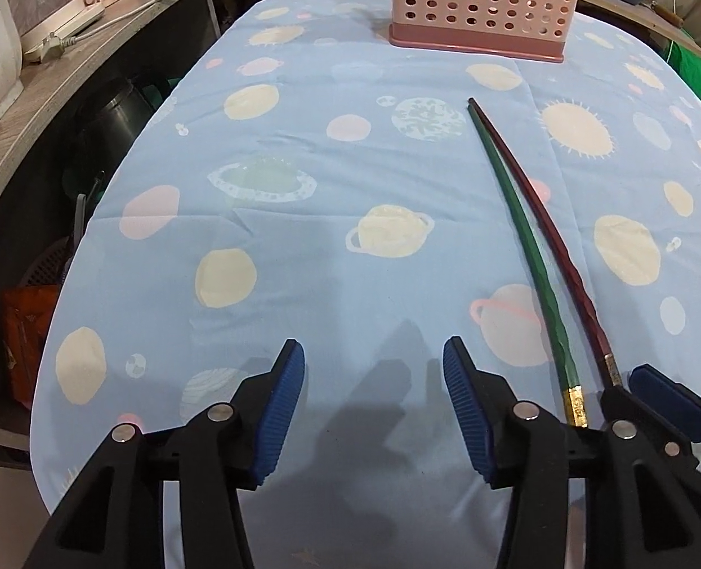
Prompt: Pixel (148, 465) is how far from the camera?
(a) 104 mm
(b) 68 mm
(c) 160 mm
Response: b

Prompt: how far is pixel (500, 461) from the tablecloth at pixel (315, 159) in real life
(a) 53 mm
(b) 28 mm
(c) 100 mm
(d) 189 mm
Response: d

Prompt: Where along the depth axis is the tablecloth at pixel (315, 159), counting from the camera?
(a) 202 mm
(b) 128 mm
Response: a

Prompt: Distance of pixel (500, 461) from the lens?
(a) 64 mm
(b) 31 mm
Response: a

